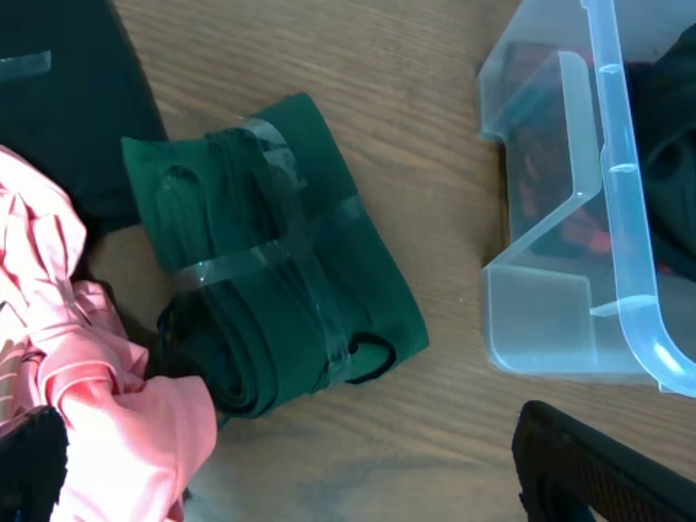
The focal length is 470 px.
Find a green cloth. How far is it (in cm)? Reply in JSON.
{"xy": [216, 203], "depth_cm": 24.5}
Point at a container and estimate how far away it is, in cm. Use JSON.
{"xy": [593, 318], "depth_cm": 20.1}
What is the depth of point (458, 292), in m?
0.310
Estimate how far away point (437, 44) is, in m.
0.372
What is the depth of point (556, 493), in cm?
8.3
